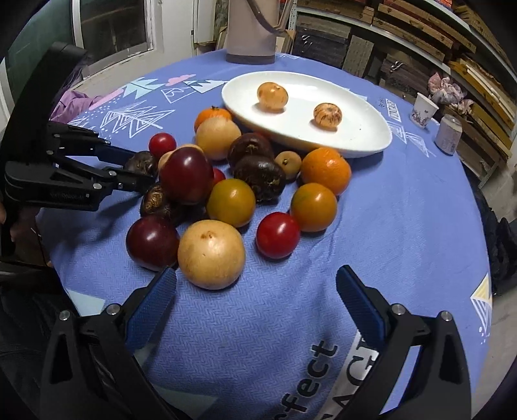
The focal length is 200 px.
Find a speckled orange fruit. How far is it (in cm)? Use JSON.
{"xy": [323, 166], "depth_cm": 15.6}
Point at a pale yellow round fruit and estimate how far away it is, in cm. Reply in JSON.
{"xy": [210, 251], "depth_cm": 10.9}
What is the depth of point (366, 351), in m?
0.10
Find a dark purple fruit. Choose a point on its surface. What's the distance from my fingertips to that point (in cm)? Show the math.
Where the fingertips would meet: pixel (256, 267), depth: about 12.9 cm
Dark purple fruit: pixel (261, 172), depth: about 15.1 cm
Ahead = object depth - fingertip depth = 15.1 - 12.9 = 2.2 cm
Right of the fingertips: about 0.3 cm
Down from the fingertips: about -6.7 cm
Straight-line distance = sqrt(ahead^2 + right^2 + down^2) = sqrt(2.2^2 + 0.3^2 + (-6.7)^2) = 7.1 cm
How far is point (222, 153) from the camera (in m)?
0.18
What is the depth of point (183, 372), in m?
0.09
